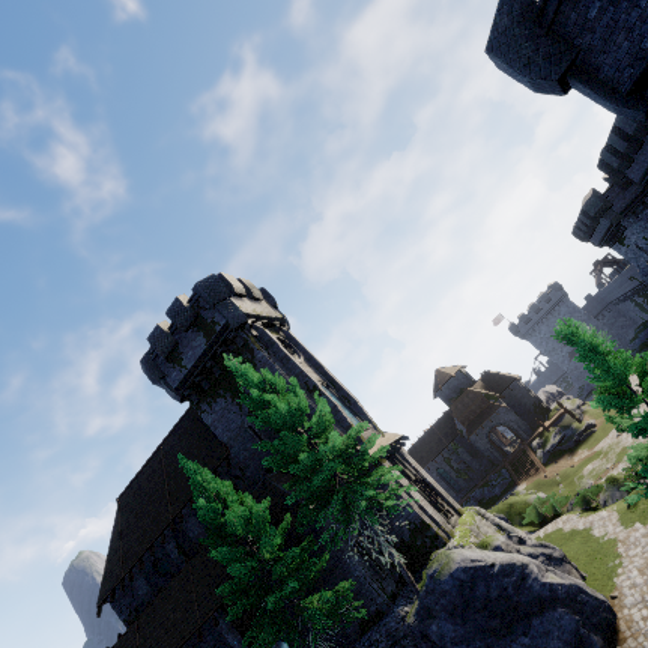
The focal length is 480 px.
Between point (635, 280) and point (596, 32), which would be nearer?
point (596, 32)

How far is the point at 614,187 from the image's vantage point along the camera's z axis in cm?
4197

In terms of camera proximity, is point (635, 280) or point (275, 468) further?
point (635, 280)

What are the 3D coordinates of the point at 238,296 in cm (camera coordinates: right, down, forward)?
(-558, -161, 3083)

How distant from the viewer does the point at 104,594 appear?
3099cm

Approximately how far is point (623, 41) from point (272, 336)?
73.5ft

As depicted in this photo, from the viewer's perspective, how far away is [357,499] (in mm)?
18230

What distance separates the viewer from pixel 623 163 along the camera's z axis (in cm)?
3111

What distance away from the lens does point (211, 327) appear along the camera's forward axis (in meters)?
28.7

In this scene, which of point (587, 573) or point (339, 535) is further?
point (587, 573)

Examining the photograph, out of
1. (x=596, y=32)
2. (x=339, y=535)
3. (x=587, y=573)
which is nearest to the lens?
(x=596, y=32)

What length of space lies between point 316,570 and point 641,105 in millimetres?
20069

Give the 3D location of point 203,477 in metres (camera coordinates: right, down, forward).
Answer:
(-5.59, 7.12, 21.54)

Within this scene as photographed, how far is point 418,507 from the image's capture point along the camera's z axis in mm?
24529

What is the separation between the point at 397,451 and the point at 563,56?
74.6 ft

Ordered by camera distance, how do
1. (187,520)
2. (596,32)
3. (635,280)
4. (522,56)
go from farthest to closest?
(635,280) → (187,520) → (522,56) → (596,32)

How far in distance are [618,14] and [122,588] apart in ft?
119

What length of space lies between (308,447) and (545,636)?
11231 millimetres

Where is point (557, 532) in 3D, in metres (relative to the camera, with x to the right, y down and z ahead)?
(14.63, 13.30, 30.01)

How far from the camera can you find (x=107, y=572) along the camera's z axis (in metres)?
32.0

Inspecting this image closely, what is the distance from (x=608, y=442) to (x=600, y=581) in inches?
1165

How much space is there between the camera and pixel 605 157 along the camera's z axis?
105 ft

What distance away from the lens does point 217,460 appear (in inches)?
1113
